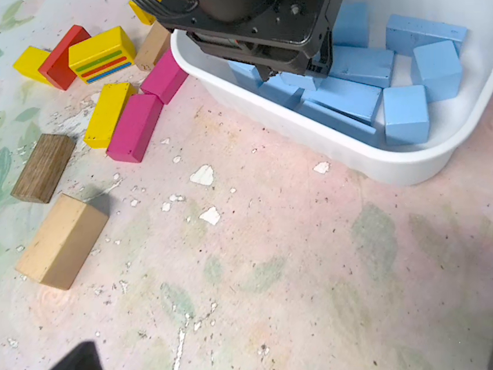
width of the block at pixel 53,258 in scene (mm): 42
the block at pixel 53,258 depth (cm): 29.1
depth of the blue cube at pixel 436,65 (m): 0.294
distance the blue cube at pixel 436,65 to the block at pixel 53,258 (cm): 31.6
